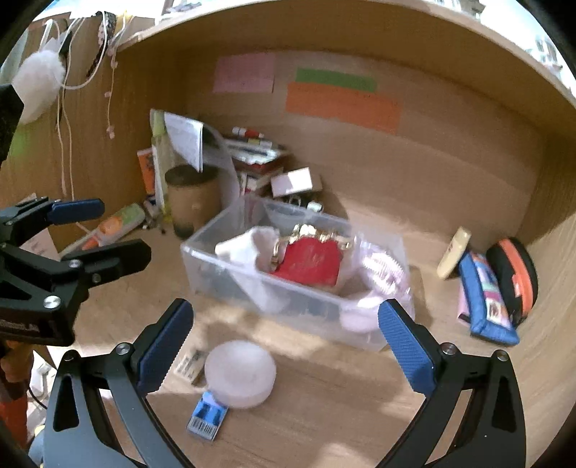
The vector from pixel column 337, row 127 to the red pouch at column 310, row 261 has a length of 263mm.
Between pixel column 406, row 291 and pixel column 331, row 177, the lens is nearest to pixel column 406, row 291.
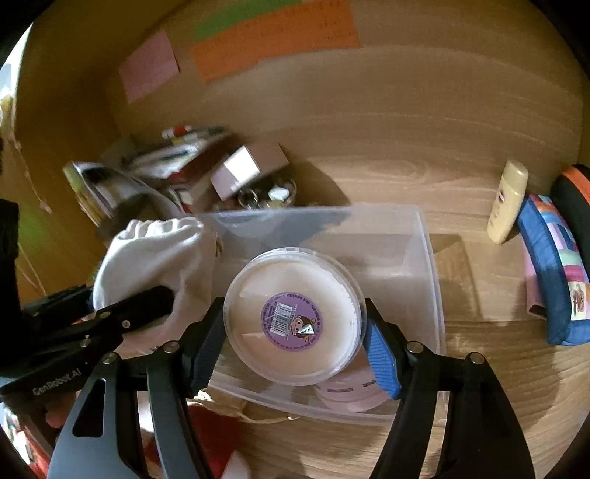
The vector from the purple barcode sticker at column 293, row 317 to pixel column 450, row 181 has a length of 255mm.
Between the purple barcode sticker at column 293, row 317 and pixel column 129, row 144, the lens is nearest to the purple barcode sticker at column 293, row 317.
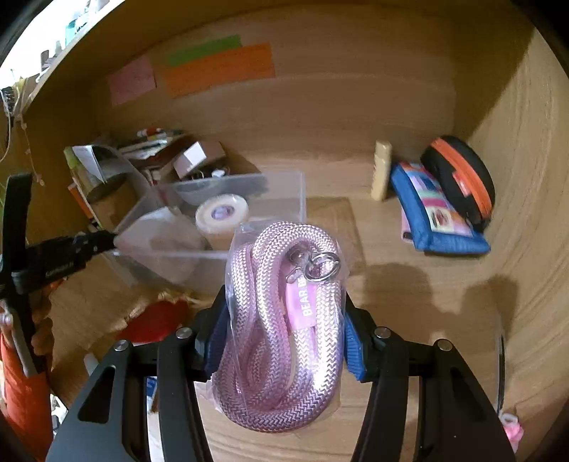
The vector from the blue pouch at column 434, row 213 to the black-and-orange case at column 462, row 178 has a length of 62mm.
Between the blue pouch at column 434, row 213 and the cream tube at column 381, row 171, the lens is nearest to the blue pouch.
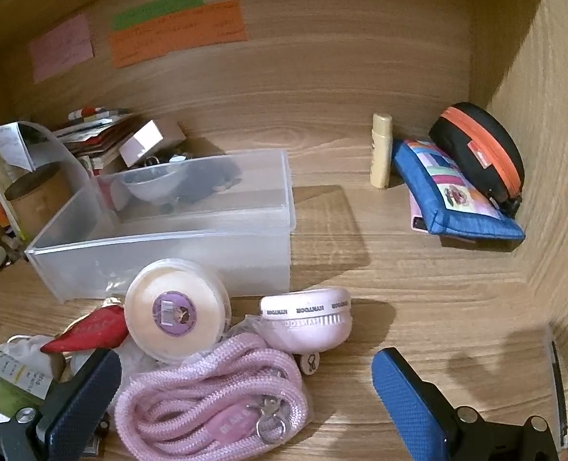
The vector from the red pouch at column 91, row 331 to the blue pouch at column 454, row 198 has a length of 338mm.
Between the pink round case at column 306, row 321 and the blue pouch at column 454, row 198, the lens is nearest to the pink round case.
